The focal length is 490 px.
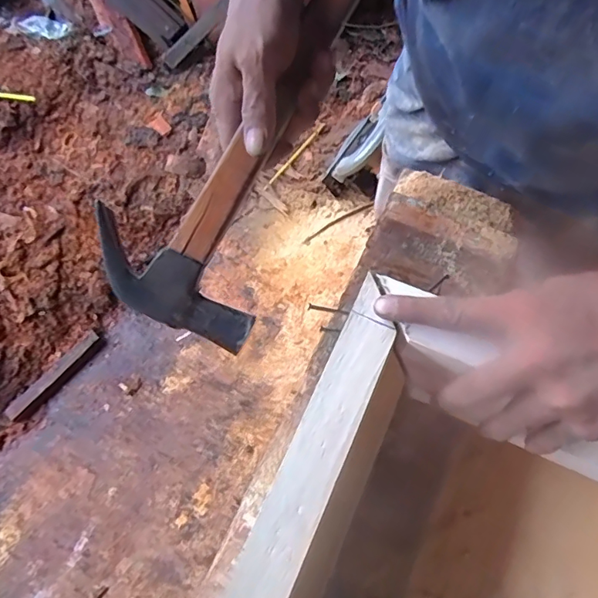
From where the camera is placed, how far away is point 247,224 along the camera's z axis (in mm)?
1415

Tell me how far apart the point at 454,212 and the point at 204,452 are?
0.961 meters

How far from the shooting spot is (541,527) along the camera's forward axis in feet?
1.166

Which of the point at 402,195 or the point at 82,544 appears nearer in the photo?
the point at 402,195

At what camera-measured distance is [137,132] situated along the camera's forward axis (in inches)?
53.01

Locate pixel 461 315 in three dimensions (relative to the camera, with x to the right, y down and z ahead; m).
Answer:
(0.092, 0.008, 0.266)

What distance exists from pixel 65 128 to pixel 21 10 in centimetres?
40.6

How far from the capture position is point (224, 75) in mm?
319

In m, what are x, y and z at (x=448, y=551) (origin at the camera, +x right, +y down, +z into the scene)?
(0.108, 0.176, 0.356)

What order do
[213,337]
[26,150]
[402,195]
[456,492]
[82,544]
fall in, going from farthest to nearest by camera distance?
1. [26,150]
2. [82,544]
3. [402,195]
4. [456,492]
5. [213,337]

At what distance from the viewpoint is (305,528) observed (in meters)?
0.262

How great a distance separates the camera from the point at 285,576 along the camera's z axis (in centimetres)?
25.6

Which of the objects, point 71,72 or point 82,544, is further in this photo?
point 71,72

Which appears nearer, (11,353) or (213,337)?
(213,337)

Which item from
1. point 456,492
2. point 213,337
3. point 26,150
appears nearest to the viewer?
point 213,337

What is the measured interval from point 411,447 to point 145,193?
3.840 ft

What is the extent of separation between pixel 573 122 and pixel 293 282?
1076mm

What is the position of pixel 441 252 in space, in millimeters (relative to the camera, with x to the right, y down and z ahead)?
(122, -41, 400)

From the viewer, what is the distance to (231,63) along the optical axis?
0.313 metres

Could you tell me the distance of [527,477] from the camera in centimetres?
36.4

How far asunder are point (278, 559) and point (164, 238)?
116.5 cm

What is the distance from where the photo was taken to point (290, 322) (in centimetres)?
127.3

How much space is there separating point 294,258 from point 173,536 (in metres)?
0.706
